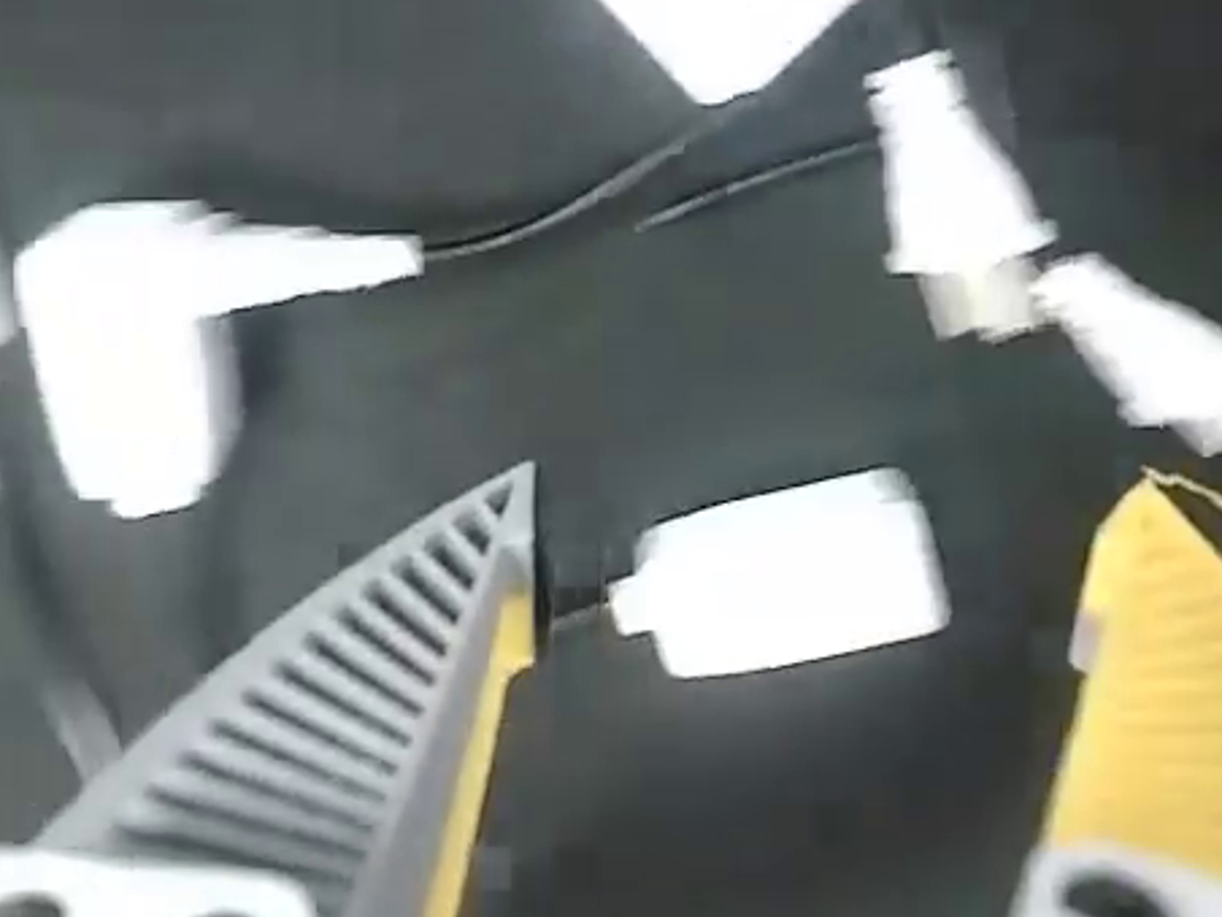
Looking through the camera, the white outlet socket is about 24.2 centimetres away.
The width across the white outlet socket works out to 3.5 centimetres.
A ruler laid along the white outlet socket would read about 6.8 centimetres.
